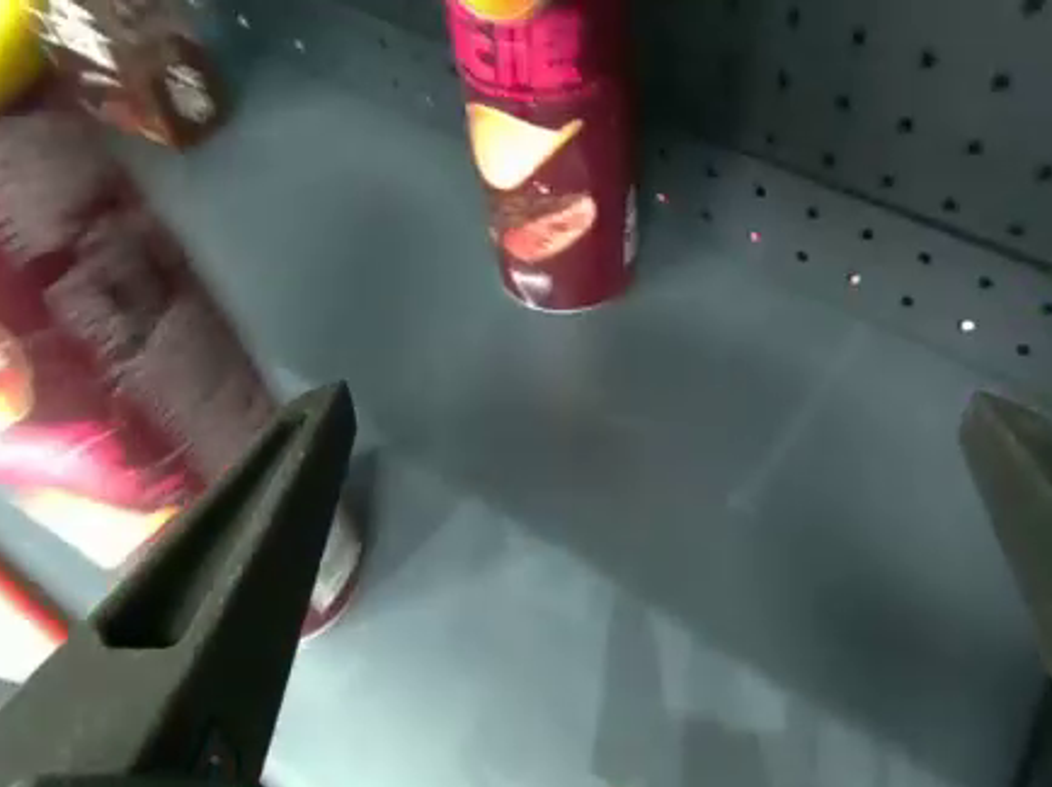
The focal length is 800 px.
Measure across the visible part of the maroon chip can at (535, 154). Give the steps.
Physical size: about 5.8 cm
Opposite edges: (476, 157), (631, 150)
Size in the image = sqrt((631 - 476)^2 + (157 - 150)^2) = 155 px
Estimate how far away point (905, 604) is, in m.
0.283
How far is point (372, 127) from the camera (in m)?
0.456
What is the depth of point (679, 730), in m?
0.260
